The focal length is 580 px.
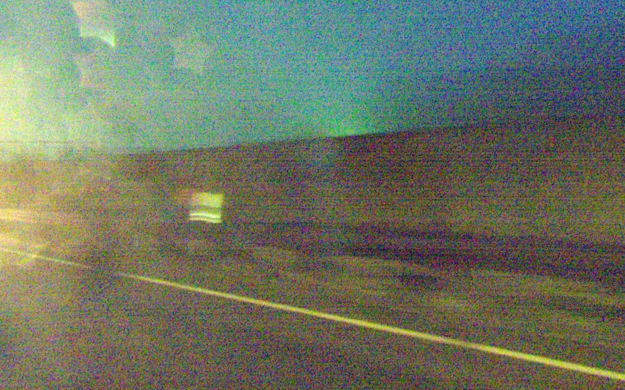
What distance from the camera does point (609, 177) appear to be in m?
6.29

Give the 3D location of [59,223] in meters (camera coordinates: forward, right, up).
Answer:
(14.79, -6.17, -0.66)

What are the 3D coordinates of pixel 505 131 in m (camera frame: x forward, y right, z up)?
(7.16, 2.47, 0.78)

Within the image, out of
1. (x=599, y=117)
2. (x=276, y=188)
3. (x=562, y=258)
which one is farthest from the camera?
(x=276, y=188)

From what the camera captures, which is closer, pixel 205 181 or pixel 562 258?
pixel 562 258

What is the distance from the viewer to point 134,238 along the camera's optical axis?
1439 centimetres

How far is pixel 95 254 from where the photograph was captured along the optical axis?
13.1m

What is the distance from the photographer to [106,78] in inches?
132

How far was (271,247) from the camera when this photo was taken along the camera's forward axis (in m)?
8.96

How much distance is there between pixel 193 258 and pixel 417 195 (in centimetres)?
456

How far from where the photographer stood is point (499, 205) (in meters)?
7.26

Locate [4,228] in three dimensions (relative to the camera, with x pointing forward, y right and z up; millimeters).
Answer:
(19573, -9855, -1041)

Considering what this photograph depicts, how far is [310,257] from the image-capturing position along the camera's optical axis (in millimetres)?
9866

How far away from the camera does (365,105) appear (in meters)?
8.90

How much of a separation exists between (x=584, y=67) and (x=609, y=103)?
0.50 metres

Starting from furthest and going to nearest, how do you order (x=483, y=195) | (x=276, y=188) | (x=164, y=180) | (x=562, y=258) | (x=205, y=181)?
(x=164, y=180) > (x=205, y=181) > (x=276, y=188) > (x=483, y=195) > (x=562, y=258)

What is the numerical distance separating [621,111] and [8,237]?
16532 millimetres

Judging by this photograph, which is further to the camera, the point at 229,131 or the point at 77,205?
the point at 77,205

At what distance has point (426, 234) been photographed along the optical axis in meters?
8.08

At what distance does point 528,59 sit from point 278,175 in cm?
495

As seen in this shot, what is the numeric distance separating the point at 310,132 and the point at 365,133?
130cm

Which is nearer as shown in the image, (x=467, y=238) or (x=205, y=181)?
(x=467, y=238)

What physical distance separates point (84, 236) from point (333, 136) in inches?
381
